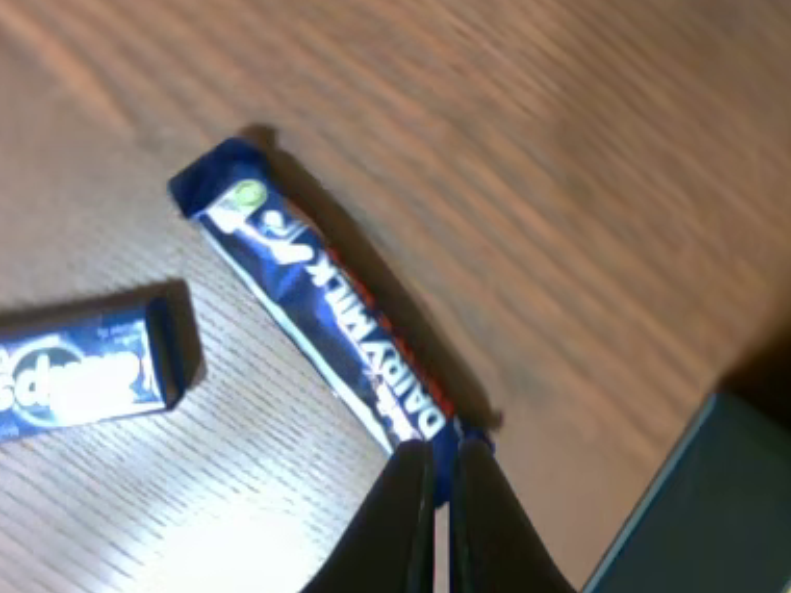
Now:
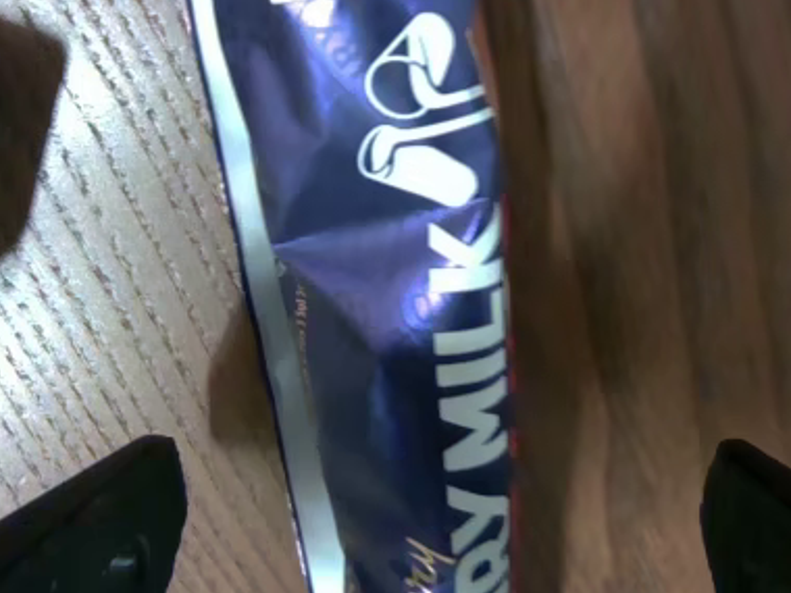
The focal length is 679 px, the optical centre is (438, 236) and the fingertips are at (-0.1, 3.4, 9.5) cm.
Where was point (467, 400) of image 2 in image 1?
[348, 313]
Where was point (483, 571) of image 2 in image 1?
[394, 369]
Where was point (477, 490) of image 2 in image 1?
[372, 341]
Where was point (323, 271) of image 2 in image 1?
[293, 302]
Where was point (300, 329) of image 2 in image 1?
[300, 328]
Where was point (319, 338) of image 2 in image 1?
[305, 326]
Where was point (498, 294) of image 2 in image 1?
[340, 276]
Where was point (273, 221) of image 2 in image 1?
[271, 298]
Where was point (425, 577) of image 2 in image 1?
[375, 383]
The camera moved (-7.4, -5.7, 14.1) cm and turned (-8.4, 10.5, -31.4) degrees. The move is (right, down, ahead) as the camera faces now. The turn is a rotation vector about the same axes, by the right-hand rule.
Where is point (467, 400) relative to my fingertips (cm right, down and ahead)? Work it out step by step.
Same point in image 1: (348, 313)
Lens distortion: small
With the camera's turn undone = (348, 313) rotated by (8.4, -10.5, 31.4) degrees = (221, 124)
Disparity in y = 124 - 400 = -276 px
Pixels from centre = 124 - 236 = -112 px
Depth = (focal length * move down - pixels from centre * move ahead) / disparity = (679 * (-5.7) - (-112) * 14.1) / (-276) = (-3870.3 - (-1579.2)) / (-276) = -2291.1 / (-276) = 8.3 cm
Right of the camera = (x - centre x) * depth / focal length = (467 - 438) * 8.3 / 679 = 0.4 cm
Down from the camera = (y - centre y) * depth / focal length = (400 - 236) * 8.3 / 679 = 2.0 cm
Offset = (right, down, depth) - fingertips = (0.4, 2.0, 8.3) - (-0.1, 3.4, 9.5) = (0.5, -1.4, -1.2) cm
Would the fingertips close on that exact spot? maybe
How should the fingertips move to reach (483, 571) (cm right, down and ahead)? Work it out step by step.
Same point in image 1: (394, 369)
Lens distortion: small
With the camera's turn undone = (394, 369) rotated by (8.4, -10.5, 31.4) degrees = (235, 198)
Disparity in y = 198 - 571 = -373 px
Pixels from centre = 198 - 236 = -38 px
Depth = (focal length * move down - pixels from centre * move ahead) / disparity = (679 * (-5.7) - (-38) * 14.1) / (-373) = (-3870.3 - (-535.8)) / (-373) = -3334.5 / (-373) = 8.9 cm
Right of the camera = (x - centre x) * depth / focal length = (483 - 438) * 8.9 / 679 = 0.6 cm
Down from the camera = (y - centre y) * depth / focal length = (571 - 236) * 8.9 / 679 = 4.4 cm
Offset = (right, down, depth) - fingertips = (0.6, 4.4, 8.9) - (-0.1, 3.4, 9.5) = (0.7, 1.0, -0.6) cm
Would the fingertips close on that exact spot? yes
